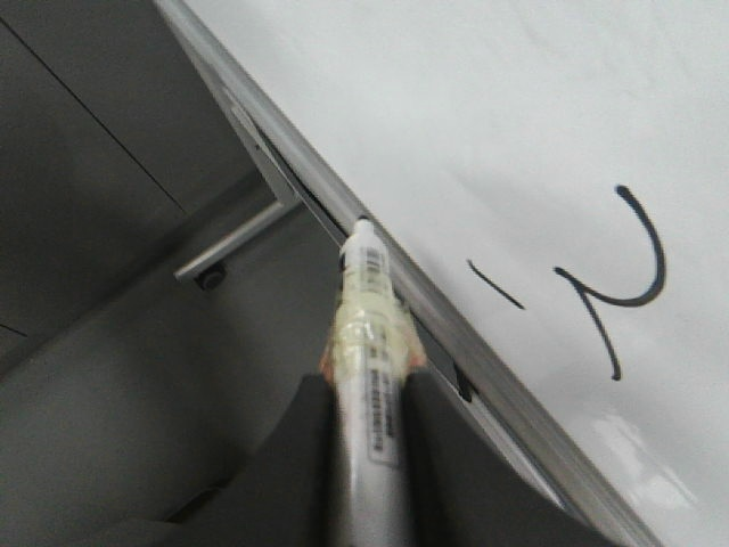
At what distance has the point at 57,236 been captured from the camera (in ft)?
3.347

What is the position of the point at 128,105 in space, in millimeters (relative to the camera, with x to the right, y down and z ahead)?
(-379, -245, 883)

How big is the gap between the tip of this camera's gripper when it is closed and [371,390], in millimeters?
12

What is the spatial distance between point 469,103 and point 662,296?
0.312 ft

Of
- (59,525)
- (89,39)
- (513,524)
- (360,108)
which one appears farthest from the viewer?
(59,525)

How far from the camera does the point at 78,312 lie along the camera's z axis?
47.90 inches

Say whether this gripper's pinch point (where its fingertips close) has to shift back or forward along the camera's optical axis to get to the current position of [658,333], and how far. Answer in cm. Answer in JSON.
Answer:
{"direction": "forward", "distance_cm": 6.1}

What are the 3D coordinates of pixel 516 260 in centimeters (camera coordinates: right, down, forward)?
(5.7, 0.0, 21.5)

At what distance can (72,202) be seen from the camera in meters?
0.977

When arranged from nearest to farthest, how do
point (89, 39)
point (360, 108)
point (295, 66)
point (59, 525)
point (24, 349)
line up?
point (360, 108)
point (295, 66)
point (89, 39)
point (59, 525)
point (24, 349)

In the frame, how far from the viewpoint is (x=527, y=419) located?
0.755 feet

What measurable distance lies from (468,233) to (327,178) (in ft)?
0.314

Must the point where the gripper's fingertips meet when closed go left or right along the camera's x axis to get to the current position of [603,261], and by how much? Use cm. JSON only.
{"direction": "right", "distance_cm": 7.7}

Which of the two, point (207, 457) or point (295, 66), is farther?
point (207, 457)

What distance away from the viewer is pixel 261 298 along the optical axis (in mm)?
1197

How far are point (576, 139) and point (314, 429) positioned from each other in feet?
0.447

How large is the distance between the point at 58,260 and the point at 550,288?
1.085m

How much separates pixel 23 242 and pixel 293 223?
1.683 feet

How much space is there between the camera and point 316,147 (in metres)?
0.296

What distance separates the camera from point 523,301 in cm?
21.8

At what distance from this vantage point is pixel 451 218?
23.5cm

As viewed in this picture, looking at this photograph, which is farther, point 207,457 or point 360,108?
point 207,457

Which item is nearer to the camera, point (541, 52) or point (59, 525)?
point (541, 52)

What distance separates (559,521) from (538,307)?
0.508ft

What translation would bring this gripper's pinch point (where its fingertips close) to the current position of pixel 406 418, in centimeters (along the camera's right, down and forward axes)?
(0.6, -0.4, -1.7)

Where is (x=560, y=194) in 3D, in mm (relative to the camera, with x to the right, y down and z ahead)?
(66, -23, 191)

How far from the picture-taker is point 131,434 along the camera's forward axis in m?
1.124
